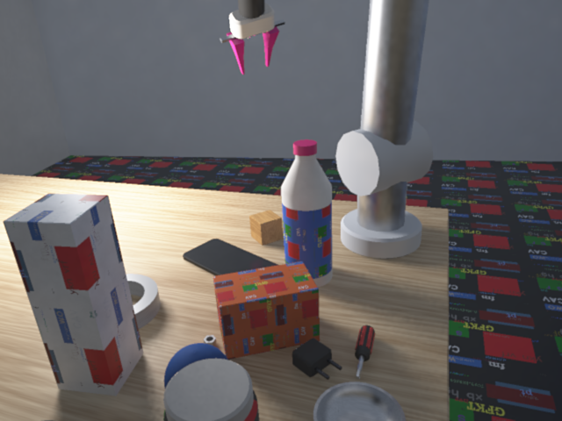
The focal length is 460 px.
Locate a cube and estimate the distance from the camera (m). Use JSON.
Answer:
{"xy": [266, 227], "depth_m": 0.755}

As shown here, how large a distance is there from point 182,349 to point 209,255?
283mm

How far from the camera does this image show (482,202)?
2692 mm

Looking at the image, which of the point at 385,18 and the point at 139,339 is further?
the point at 385,18

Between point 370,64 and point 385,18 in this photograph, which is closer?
point 385,18

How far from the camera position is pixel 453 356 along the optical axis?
1579 mm

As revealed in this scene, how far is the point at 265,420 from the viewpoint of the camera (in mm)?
446

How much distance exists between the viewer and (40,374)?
20.28 inches

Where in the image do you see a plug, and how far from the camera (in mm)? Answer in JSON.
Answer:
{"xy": [313, 358], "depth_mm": 490}

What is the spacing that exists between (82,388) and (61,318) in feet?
0.30

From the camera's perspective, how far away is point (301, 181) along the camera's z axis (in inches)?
23.21

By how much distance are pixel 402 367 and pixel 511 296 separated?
1590mm

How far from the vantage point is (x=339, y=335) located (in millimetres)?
553

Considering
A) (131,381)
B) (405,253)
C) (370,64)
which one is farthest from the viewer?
(405,253)

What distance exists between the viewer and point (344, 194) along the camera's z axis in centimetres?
290.2

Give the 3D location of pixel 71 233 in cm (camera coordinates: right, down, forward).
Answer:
(-18.3, 2.0, 40.2)

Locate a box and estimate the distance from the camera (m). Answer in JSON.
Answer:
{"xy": [267, 309], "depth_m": 0.508}

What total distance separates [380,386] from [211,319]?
0.23m

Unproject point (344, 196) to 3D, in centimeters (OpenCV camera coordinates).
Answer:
(39.2, -8.4, 286.4)

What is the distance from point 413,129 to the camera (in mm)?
680
